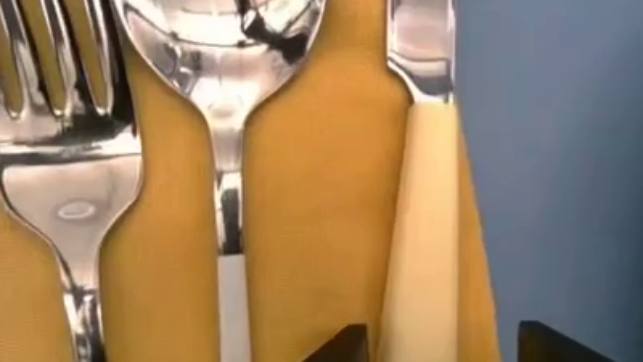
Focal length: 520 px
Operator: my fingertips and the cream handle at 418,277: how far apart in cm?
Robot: roughly 1.4 centimeters
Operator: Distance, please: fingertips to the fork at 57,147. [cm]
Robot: roughly 8.4 centimeters
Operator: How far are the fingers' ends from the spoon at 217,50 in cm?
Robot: roughly 7.3 centimeters
